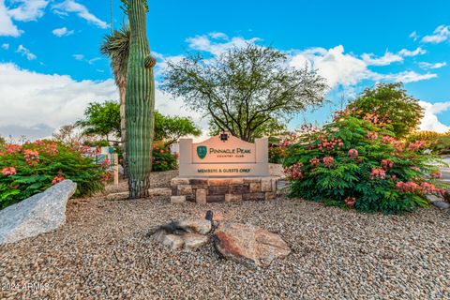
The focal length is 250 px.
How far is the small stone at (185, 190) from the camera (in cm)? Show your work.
Endpoints: (177, 190), (192, 190)
Actual size ≈ 30.1 cm
Size in pixels = 192 − 177 = 15 px
Distance = focal length × actual size ÷ size in pixels = 250 × 30.1 ÷ 15 = 501.7 cm
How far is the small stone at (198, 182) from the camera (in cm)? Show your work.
Endpoints: (190, 182), (207, 182)
Actual size ≈ 34.7 cm
Size in pixels = 207 − 190 = 17 px
Distance = focal length × actual size ÷ size in pixels = 250 × 34.7 ÷ 17 = 510.3 cm
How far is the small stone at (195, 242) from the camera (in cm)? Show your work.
Endpoints: (182, 239), (209, 238)
Actual size ≈ 30.3 cm
Size in pixels = √((209 − 182)² + (239 − 238)²) = 27 px
Distance = focal length × actual size ÷ size in pixels = 250 × 30.3 ÷ 27 = 280.6 cm
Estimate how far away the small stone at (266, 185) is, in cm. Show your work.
Endpoints: (266, 177), (266, 191)
Actual size ≈ 29.2 cm
Size in pixels = 191 − 177 = 14 px
Distance = focal length × actual size ÷ size in pixels = 250 × 29.2 ÷ 14 = 521.4 cm
